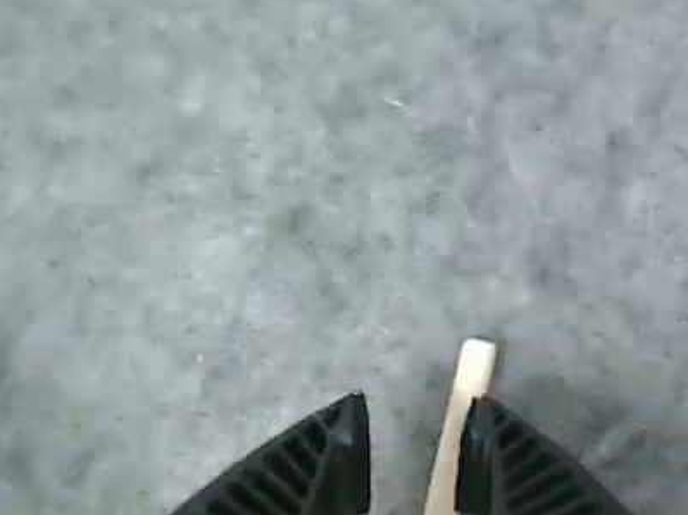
**Tell me the distance from the viewpoint to point [116, 105].**
Its depth is about 15.7 cm.

**How distant is point [204, 341] from point [276, 231]?**
2.4 cm or so.

**Can you tell how far point [647, 433] is from the camera?**
The depth is 12.8 cm.

**Could you work out the distance between point [21, 90] and point [612, 114]?**
~11.3 cm

